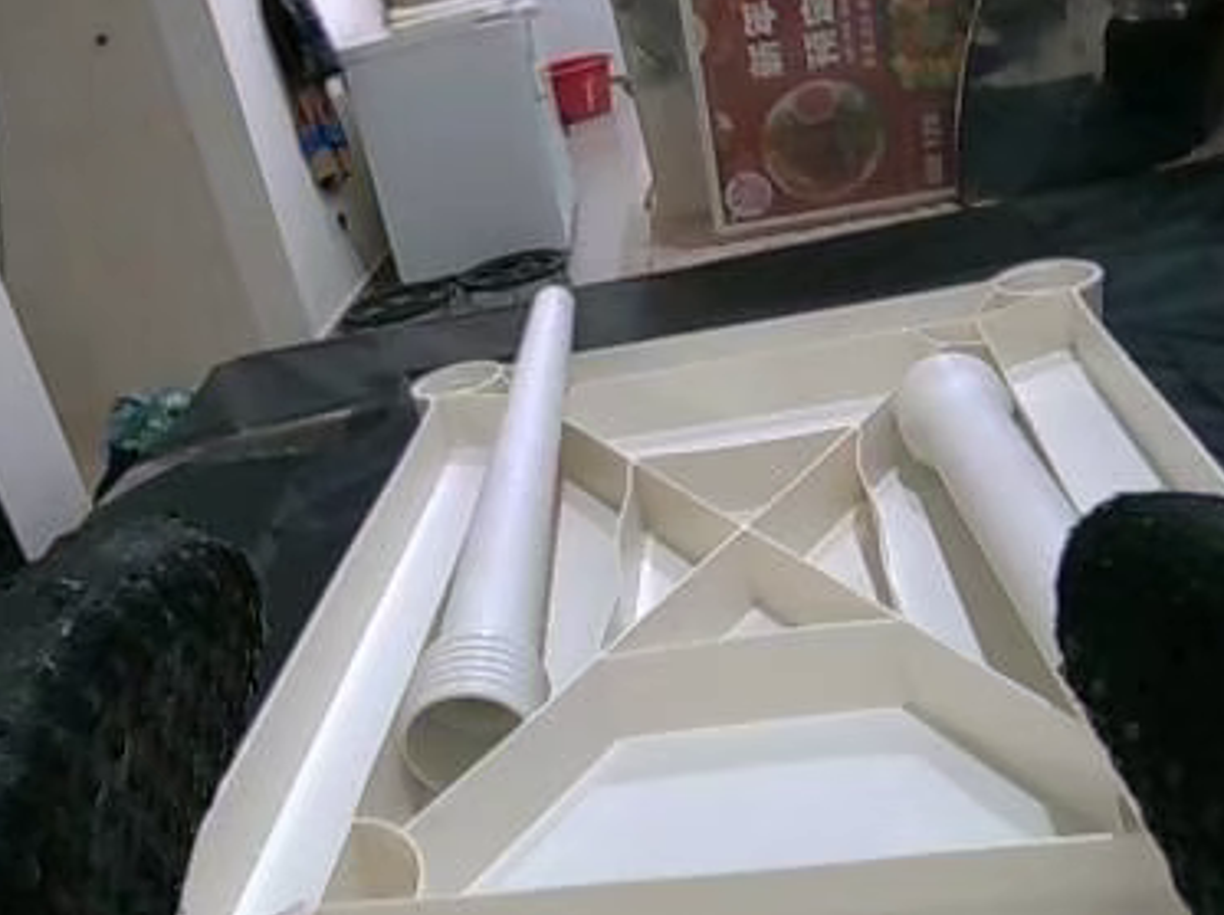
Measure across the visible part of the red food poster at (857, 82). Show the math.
Actual size ≈ 19.5 cm
Edge pixels: (700, 106), (960, 67)
Size in the image = sqrt((960 - 700)^2 + (106 - 67)^2) = 263 px
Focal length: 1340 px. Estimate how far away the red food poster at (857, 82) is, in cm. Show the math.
Distance = focal length * actual size / size in the image = 1340 * 19.5 / 263 = 99.4 cm
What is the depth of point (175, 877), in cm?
8.5
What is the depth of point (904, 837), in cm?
37.7
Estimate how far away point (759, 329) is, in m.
0.723
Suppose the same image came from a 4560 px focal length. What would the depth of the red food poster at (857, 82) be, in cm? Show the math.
Distance = focal length * actual size / size in the image = 4560 * 19.5 / 263 = 338.1 cm
